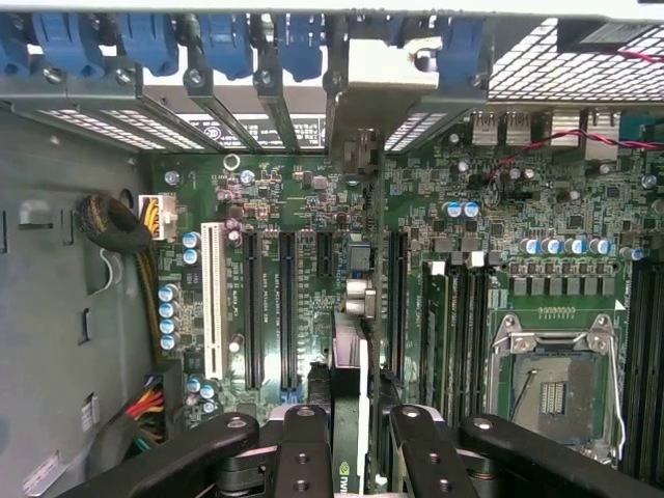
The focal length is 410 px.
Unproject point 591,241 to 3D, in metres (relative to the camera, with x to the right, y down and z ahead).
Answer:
(0.151, -0.007, 0.234)

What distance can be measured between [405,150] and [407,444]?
16.1 cm

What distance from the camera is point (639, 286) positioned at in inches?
9.18

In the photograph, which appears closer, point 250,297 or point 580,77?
point 580,77

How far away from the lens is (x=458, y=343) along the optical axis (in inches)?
9.26

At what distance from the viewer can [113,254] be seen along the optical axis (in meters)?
0.190

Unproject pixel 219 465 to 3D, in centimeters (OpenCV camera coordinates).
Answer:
(-2.5, 4.7, 9.1)

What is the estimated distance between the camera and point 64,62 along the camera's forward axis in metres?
0.107

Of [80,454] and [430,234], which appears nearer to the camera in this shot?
[80,454]

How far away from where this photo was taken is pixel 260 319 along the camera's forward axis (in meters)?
0.233

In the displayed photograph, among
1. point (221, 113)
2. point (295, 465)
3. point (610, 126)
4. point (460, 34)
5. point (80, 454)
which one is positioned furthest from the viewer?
point (610, 126)

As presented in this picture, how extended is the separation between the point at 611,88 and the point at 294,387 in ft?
0.699

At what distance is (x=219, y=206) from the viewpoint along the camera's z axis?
0.228 m

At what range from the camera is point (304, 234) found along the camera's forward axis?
23.1cm

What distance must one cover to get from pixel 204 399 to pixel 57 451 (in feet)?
0.285

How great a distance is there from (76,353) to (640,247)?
0.976 ft

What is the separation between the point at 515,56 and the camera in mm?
138

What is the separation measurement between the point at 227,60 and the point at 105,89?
39mm

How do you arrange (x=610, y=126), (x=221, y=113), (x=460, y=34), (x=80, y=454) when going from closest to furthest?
(x=460, y=34) < (x=221, y=113) < (x=80, y=454) < (x=610, y=126)

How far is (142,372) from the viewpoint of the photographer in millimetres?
225

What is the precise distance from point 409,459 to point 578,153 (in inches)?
7.46

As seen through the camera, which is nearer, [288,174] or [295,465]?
[295,465]

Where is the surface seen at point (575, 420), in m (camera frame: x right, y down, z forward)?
(0.146, 0.100, 0.242)
